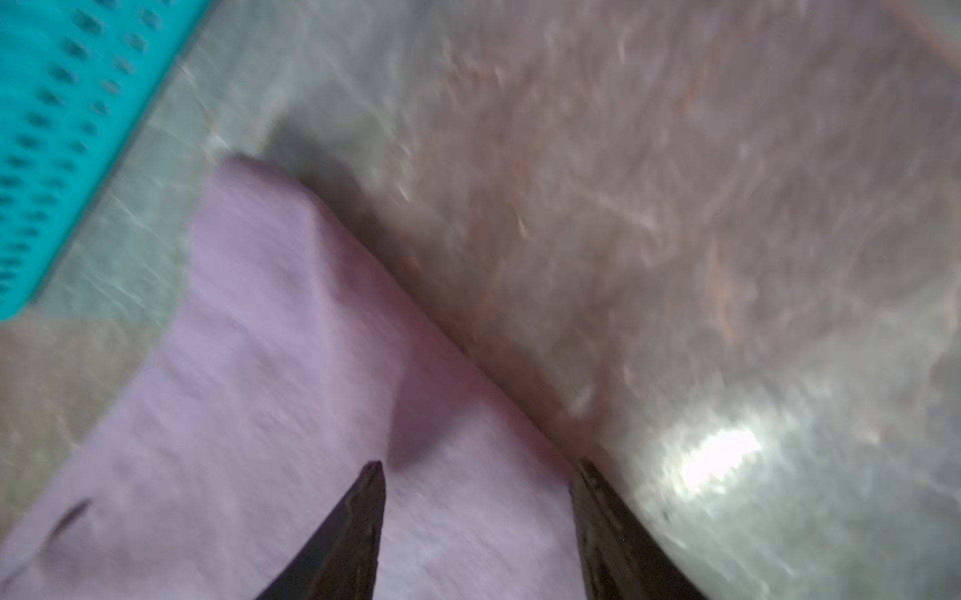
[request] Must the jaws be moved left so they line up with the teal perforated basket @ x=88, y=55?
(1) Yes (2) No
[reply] 1
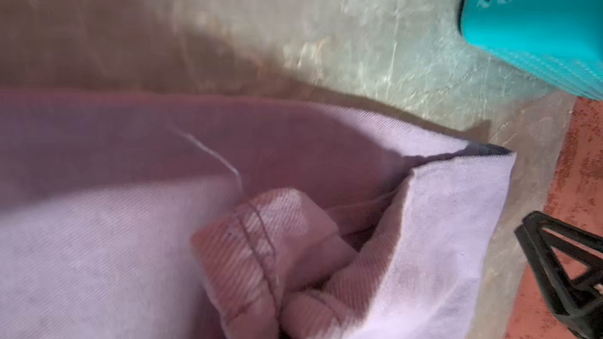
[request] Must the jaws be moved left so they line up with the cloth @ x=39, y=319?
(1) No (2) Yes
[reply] 2
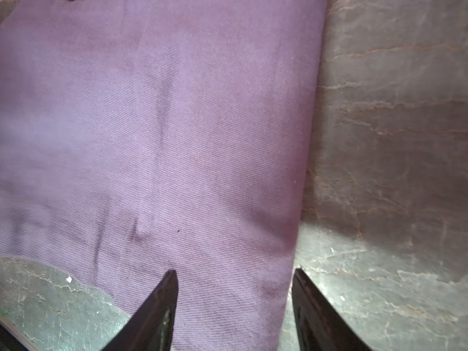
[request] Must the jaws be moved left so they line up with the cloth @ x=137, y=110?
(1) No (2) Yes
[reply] 2
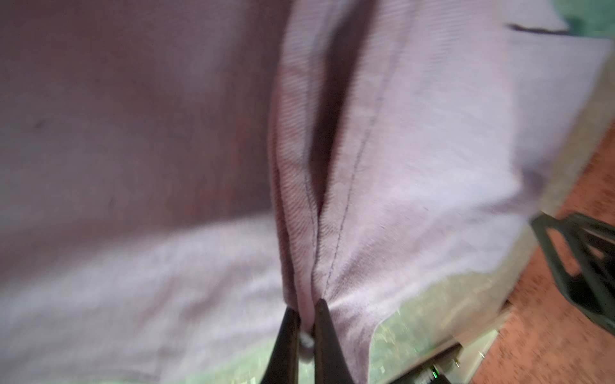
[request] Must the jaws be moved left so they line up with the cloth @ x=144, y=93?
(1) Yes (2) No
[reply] 1
